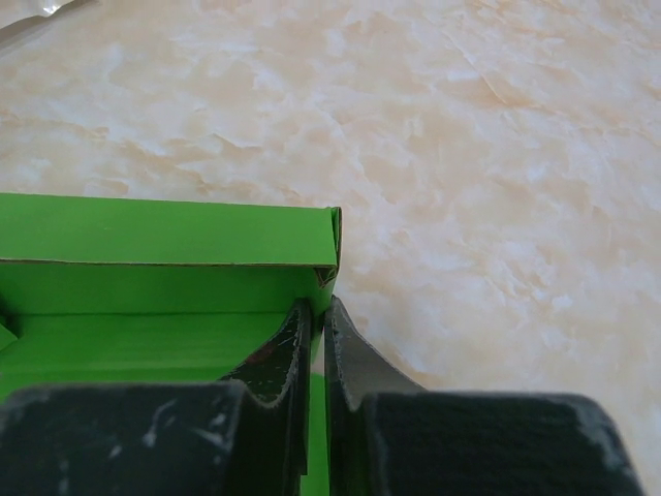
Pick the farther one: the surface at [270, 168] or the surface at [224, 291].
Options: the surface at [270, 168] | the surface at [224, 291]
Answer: the surface at [270, 168]
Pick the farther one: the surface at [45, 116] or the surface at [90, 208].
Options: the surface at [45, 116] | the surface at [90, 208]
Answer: the surface at [45, 116]
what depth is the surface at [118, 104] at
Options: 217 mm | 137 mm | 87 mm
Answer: 217 mm
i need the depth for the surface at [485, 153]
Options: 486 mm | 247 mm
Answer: 247 mm
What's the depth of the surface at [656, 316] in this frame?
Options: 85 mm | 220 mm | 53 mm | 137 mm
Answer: 220 mm
